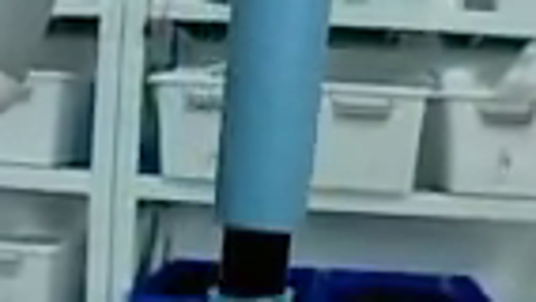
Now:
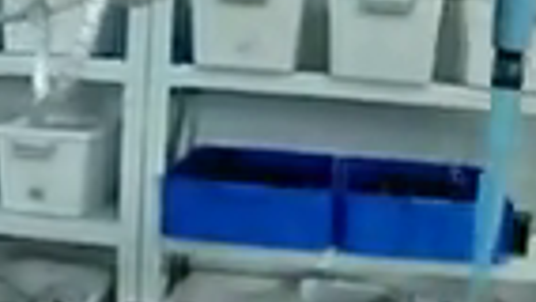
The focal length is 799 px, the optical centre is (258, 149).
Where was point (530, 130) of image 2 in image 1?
[520, 237]
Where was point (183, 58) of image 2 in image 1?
[150, 169]
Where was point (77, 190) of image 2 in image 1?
out of view
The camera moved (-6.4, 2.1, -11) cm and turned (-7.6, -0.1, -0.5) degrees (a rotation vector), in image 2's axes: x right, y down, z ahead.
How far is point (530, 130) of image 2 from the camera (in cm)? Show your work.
Match in image 1: (520, 237)
Lens distortion: too large to triangulate
Estimated depth ≈ 237.1 cm
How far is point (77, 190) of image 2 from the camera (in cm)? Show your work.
Match in image 1: out of view, so can't triangulate
Estimated depth ≈ 203.6 cm
